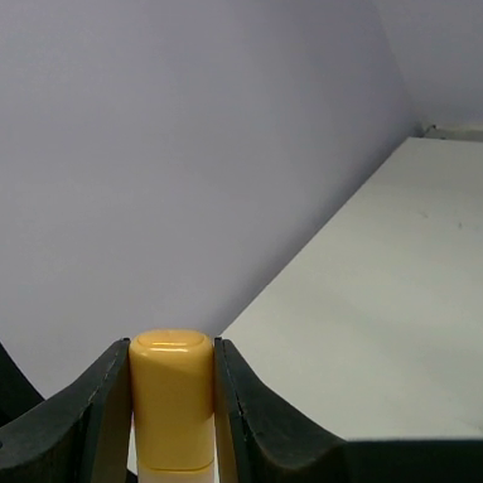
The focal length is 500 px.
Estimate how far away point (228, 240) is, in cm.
68.5
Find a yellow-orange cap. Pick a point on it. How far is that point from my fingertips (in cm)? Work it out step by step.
Where the fingertips would meet: pixel (174, 353), depth: about 14.9 cm
Yellow-orange cap: pixel (170, 360), depth: about 13.0 cm
Forward = object depth - fingertip depth = 13.0 - 14.9 = -1.9 cm
Right of the fingertips: about 0.0 cm
Down from the fingertips: about -0.1 cm
Distance = sqrt(forward^2 + right^2 + down^2) = sqrt((-1.9)^2 + 0.0^2 + (-0.1)^2) = 1.9 cm
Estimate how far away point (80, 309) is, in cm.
62.1
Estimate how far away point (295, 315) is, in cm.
62.2
